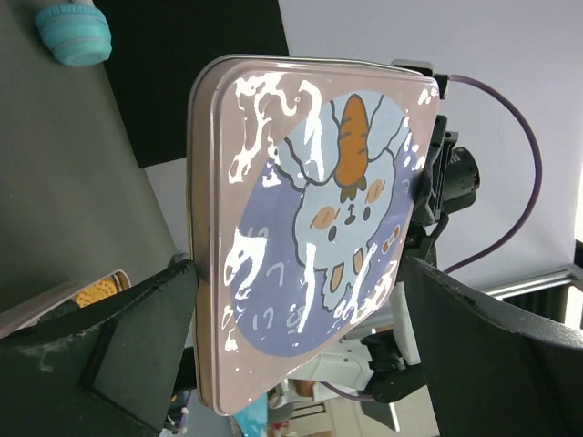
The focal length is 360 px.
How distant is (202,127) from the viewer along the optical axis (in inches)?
5.05

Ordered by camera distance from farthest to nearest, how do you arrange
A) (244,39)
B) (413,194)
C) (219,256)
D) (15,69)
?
1. (244,39)
2. (15,69)
3. (413,194)
4. (219,256)

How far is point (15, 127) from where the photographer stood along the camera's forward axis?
0.361m

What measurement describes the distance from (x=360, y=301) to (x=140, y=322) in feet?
0.636

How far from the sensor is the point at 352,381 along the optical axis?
1.787 feet

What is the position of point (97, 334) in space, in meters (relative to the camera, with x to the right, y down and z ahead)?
(-0.044, 0.025, 0.077)

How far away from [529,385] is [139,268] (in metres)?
0.578

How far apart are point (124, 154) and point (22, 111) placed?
0.226 metres

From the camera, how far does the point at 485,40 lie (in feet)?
2.285

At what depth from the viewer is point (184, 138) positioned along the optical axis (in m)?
0.641

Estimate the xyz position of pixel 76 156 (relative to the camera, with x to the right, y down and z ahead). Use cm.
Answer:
(-28.4, -8.1, 45.5)

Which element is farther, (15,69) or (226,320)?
(15,69)

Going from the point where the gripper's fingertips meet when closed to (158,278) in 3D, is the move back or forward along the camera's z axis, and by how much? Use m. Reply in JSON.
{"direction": "back", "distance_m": 0.032}

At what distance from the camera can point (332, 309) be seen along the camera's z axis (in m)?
0.238

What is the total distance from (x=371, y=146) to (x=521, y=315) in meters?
0.138

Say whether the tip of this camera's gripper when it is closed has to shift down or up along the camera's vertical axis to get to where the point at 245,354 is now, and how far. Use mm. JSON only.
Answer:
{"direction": "down", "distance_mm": 51}

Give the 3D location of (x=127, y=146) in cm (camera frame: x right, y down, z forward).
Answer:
(-29.5, -12.7, 61.6)

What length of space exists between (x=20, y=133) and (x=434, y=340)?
0.434 meters

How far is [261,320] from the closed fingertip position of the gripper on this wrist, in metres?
0.051

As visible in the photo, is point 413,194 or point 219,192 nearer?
point 219,192

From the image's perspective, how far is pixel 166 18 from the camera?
584 mm

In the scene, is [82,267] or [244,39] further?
[244,39]

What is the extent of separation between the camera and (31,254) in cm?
34.4

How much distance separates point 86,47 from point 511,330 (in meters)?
0.533

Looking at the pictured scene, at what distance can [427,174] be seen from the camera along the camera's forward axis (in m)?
0.263

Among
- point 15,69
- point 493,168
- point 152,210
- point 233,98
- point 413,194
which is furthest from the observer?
point 493,168

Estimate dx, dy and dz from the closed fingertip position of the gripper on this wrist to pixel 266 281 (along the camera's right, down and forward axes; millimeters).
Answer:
(-16, 12, 27)
